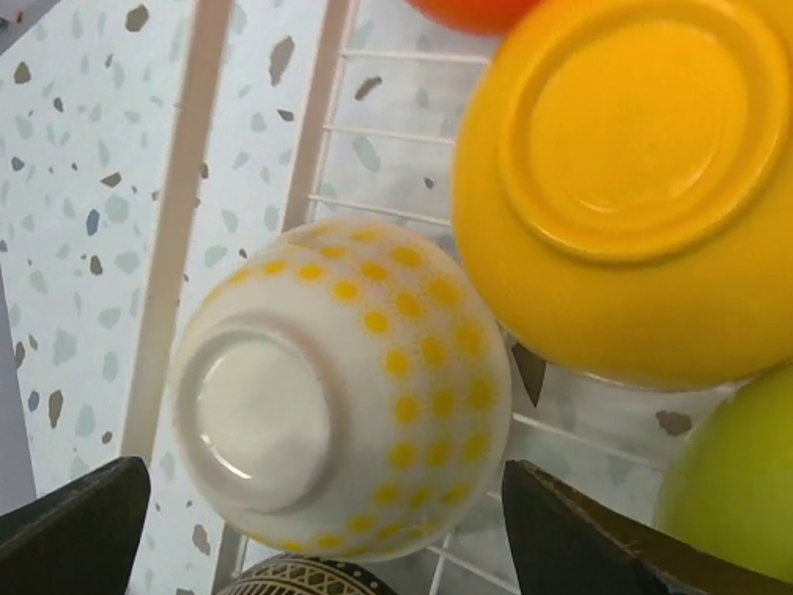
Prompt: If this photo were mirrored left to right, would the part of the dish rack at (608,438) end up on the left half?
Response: Yes

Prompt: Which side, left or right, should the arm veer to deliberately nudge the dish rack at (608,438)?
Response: Right

